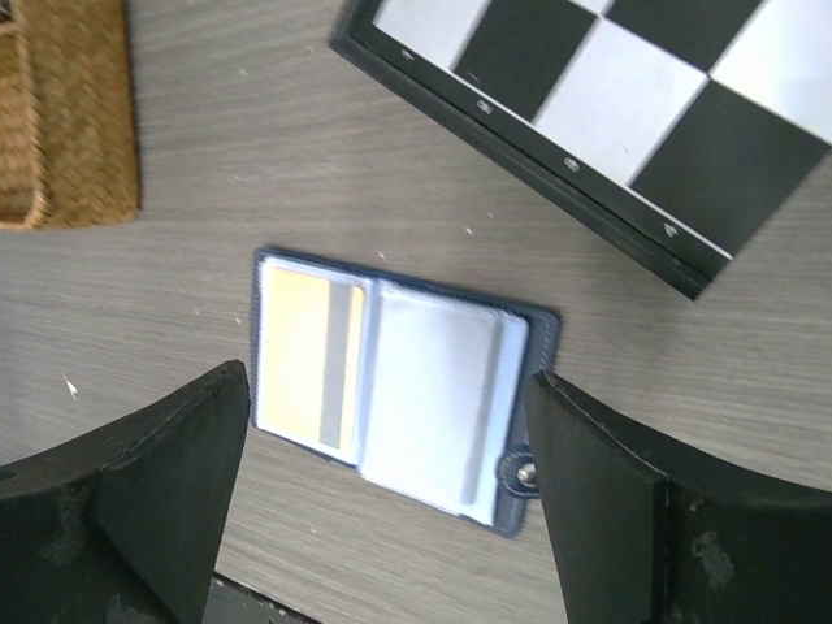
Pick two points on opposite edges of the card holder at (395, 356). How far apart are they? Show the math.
Physical size ≈ 10.0 cm
Edges: (368, 480), (414, 280)
Size in pixels = √((414 − 368)² + (480 − 280)²) = 205 px
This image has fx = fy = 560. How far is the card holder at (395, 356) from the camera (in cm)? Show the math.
Distance = focal length × physical size / size in pixels = 560 × 10.0 / 205 = 27.3 cm
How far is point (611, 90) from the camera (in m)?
0.166
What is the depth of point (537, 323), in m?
0.222
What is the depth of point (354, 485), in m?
0.294
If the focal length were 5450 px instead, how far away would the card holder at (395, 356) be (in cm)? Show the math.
Distance = focal length × physical size / size in pixels = 5450 × 10.0 / 205 = 265.9 cm
